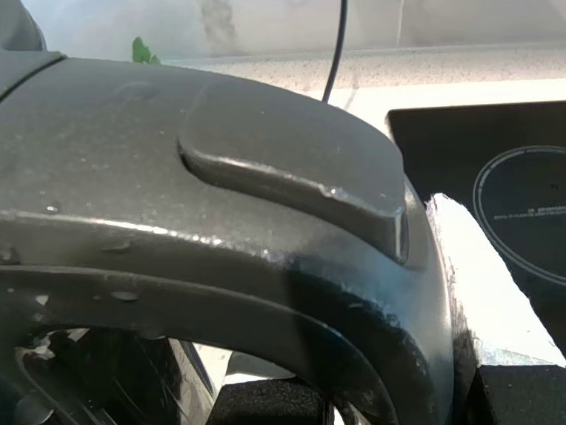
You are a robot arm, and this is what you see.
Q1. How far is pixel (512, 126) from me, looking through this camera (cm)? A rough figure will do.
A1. Maybe 55 centimeters.

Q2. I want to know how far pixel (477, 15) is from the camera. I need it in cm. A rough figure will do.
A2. Roughly 58 centimeters from the viewpoint.

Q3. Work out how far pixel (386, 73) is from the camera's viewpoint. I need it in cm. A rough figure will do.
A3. It's about 62 centimeters away.

